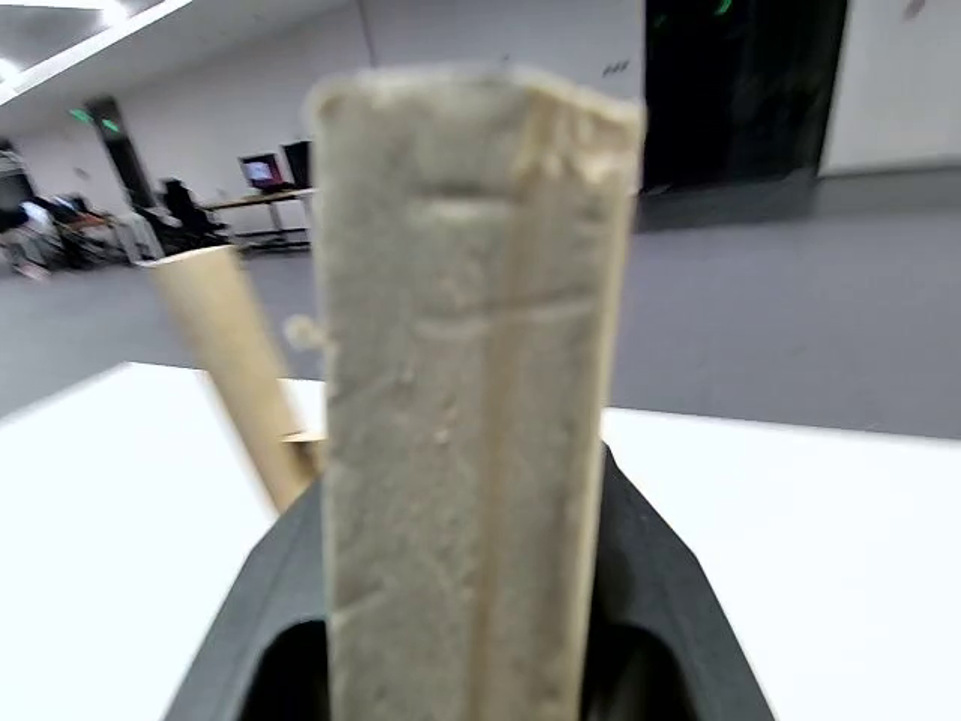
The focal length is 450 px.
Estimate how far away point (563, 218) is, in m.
0.048
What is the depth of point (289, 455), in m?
0.215
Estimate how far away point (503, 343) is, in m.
0.050
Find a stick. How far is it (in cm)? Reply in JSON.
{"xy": [472, 206], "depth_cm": 4.7}
